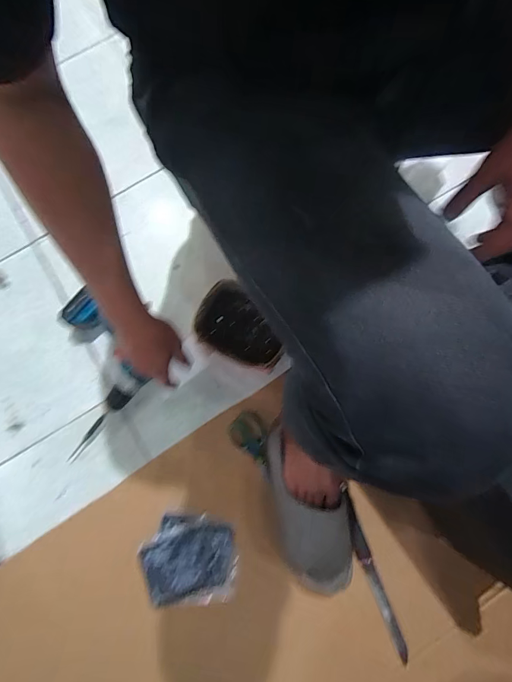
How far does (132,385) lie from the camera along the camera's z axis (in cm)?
70.5

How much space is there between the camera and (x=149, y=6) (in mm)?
325

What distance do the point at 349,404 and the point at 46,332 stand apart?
2.469ft

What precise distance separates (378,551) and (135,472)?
487 mm

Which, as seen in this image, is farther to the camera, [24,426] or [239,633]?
[24,426]

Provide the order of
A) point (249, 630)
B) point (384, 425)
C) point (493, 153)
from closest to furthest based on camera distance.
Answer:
point (384, 425) → point (493, 153) → point (249, 630)

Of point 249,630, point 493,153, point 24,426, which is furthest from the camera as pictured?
point 24,426

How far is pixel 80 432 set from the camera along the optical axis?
71.2 cm

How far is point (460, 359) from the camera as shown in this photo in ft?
0.591

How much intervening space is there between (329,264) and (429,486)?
144 millimetres

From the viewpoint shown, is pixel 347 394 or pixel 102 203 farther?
pixel 102 203

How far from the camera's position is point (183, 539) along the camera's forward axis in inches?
26.07

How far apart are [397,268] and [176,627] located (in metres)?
0.742

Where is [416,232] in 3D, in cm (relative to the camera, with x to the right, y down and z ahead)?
(9.5, -6.5, 21.1)

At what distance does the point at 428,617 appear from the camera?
2.079 feet

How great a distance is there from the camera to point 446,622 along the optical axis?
633mm

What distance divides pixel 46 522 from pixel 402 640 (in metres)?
0.686

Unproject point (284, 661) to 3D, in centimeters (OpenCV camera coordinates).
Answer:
(4.9, 55.1, 60.9)

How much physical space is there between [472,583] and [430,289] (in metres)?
0.696

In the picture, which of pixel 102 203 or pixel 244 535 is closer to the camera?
pixel 102 203

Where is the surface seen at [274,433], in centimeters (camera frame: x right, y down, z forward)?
(3.5, 17.6, 67.6)

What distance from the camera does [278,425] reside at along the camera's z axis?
2.223 feet

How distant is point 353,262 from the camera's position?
0.724 feet
